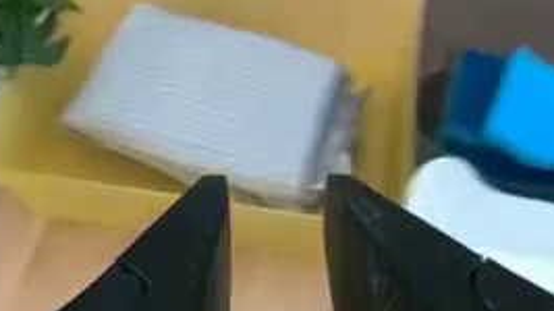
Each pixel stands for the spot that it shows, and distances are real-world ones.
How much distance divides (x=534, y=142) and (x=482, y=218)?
5.2 cm

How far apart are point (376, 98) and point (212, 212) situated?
38.3 cm

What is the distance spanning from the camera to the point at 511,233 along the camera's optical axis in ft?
1.317

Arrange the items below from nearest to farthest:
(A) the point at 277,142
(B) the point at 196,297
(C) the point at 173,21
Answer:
(B) the point at 196,297
(A) the point at 277,142
(C) the point at 173,21

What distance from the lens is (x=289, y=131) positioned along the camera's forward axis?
0.406 meters

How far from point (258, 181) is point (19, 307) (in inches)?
6.51

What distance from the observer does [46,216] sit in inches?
17.27

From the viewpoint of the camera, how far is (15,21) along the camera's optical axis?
1.299ft

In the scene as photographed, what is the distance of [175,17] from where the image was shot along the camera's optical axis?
0.461 m

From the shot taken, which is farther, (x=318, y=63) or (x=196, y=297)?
(x=318, y=63)

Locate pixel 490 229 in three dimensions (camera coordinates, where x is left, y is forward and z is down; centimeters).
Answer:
(-11.9, 40.2, 4.0)

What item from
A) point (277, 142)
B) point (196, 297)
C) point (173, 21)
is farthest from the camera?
point (173, 21)

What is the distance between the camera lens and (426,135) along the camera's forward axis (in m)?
0.456

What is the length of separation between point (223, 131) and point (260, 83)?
0.040 metres

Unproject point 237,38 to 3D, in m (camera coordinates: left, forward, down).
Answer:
(0.027, 0.443, -0.078)

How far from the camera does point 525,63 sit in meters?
0.408

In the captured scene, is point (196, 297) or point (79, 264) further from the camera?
point (79, 264)

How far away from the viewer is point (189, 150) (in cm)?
40.7

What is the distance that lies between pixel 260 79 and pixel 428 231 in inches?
13.61

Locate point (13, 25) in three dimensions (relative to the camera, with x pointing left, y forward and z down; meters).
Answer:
(0.163, 0.395, -0.079)

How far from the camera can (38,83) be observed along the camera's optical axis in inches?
17.59

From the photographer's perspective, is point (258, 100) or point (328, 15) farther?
point (328, 15)
